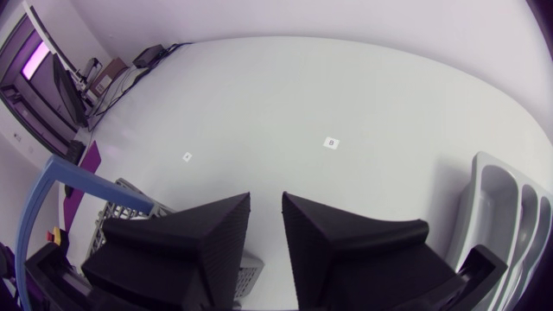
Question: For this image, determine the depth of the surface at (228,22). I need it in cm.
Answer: 51.8 cm from the camera.

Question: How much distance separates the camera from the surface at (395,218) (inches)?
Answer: 6.6 in or so.

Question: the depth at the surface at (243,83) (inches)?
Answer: Roughly 15.1 in.

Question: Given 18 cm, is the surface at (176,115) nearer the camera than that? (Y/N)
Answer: N

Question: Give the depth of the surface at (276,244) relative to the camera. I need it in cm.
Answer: Depth: 19.8 cm.

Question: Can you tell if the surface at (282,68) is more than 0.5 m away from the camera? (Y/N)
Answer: N

